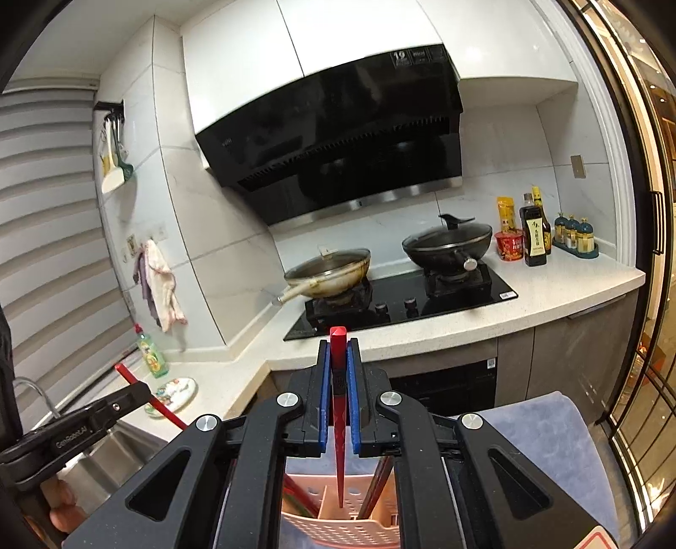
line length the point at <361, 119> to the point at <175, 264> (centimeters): 74.7
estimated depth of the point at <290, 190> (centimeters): 102.0
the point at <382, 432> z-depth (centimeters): 6.6
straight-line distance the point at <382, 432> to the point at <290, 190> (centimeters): 106.8
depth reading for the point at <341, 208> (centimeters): 108.6
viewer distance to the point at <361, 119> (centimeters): 69.5
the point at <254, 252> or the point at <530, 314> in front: point at <530, 314>
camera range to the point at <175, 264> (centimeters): 72.9
